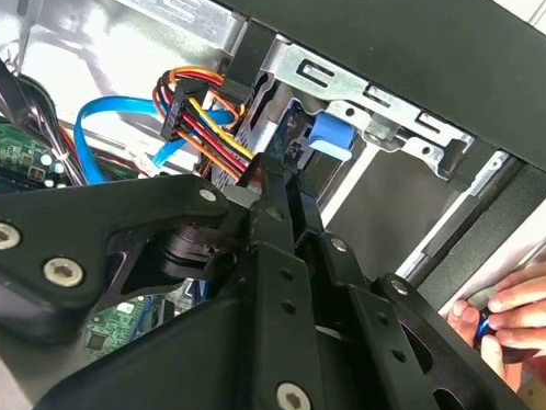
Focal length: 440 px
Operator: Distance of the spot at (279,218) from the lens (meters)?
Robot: 0.120 meters
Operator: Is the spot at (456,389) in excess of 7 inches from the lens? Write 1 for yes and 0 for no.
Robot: 0
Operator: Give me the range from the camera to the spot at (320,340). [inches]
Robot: 3.5 inches
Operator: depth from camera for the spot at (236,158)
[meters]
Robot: 0.181 meters
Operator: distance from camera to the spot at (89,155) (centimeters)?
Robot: 16.5 centimeters
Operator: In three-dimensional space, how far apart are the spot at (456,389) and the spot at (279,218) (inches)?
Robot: 2.3 inches
